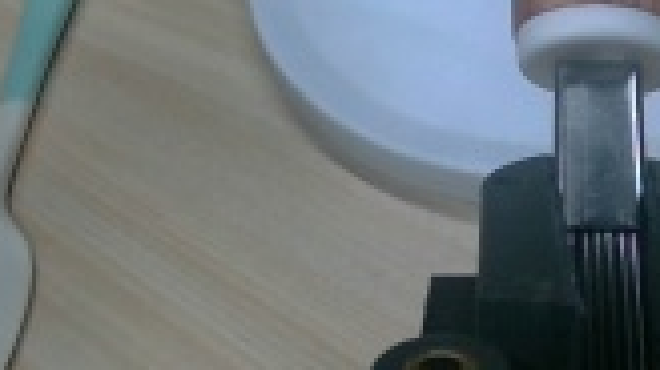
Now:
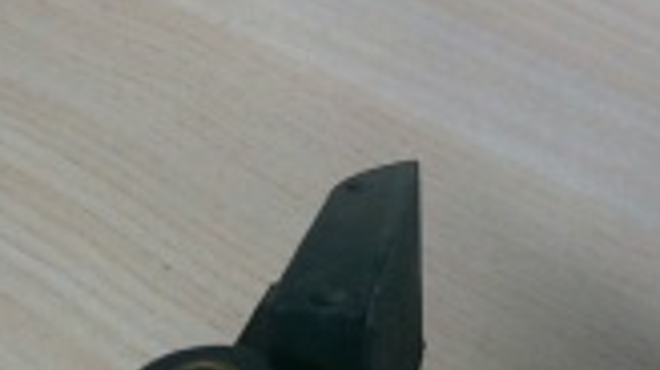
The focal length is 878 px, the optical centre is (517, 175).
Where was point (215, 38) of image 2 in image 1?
hidden
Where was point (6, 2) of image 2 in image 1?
hidden
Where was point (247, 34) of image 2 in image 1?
hidden
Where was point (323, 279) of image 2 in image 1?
on the gripper
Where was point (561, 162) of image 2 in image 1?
out of view
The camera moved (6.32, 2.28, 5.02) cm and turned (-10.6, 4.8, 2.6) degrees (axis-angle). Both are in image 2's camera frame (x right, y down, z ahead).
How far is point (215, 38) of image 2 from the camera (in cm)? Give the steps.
Match in image 1: hidden, so can't triangulate
Depth by eye ≈ 15.4 cm
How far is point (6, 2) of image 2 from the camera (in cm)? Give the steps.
Match in image 1: hidden, so can't triangulate
Depth by eye ≈ 16.1 cm
